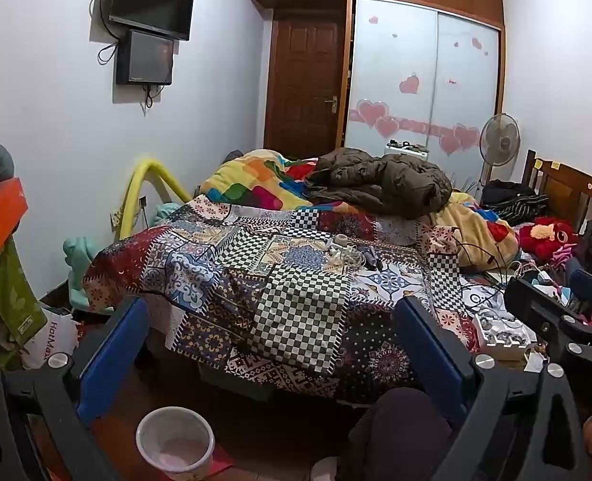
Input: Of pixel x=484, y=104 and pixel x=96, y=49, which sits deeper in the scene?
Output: pixel x=484, y=104
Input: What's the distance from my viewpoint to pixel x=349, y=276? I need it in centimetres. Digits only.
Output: 73.0
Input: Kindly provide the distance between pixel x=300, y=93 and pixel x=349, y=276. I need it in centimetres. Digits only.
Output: 283.3
